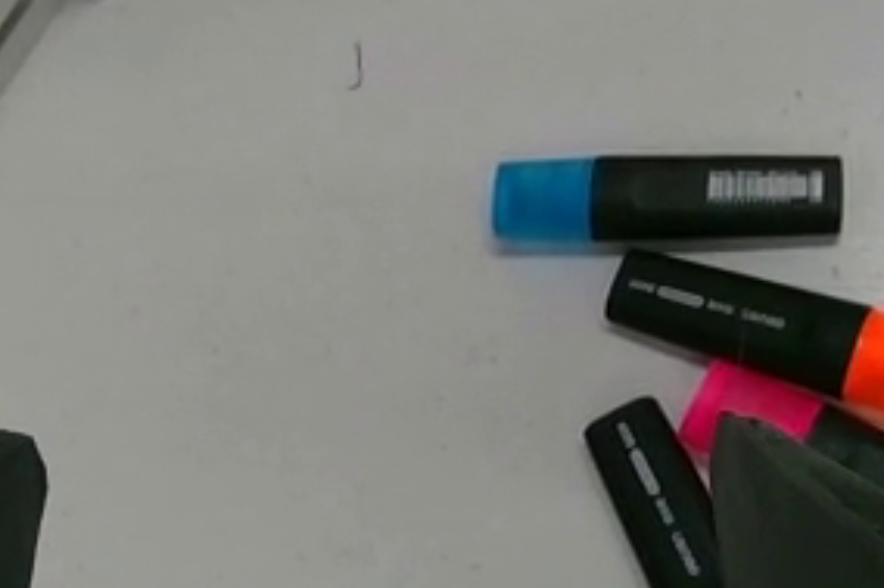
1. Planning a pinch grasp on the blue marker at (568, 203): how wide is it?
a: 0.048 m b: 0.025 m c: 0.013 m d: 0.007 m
b: 0.025 m
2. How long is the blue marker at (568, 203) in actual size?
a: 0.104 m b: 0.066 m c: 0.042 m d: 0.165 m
a: 0.104 m
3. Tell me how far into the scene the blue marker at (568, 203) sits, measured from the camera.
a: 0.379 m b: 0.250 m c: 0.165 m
a: 0.379 m
